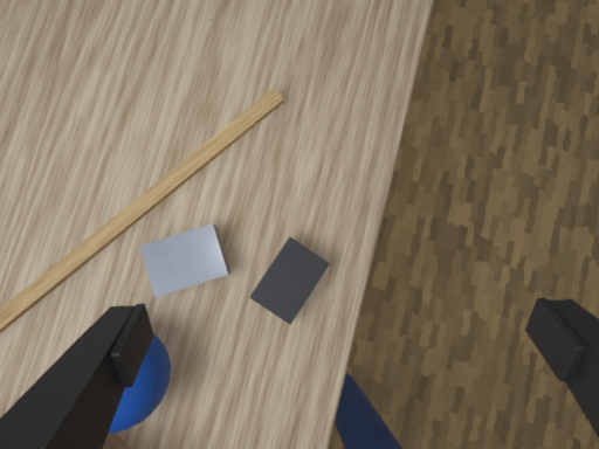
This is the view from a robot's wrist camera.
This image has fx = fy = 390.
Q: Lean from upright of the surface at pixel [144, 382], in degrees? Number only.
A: 42
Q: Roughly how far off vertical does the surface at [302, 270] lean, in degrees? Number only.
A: 90
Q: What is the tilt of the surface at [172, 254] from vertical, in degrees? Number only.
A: 90
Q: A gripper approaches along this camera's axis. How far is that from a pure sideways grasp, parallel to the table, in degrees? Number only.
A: 83
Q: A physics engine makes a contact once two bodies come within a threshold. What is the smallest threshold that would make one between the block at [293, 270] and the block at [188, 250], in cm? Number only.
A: 2.2
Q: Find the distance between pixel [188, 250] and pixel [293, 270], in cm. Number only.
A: 7.8
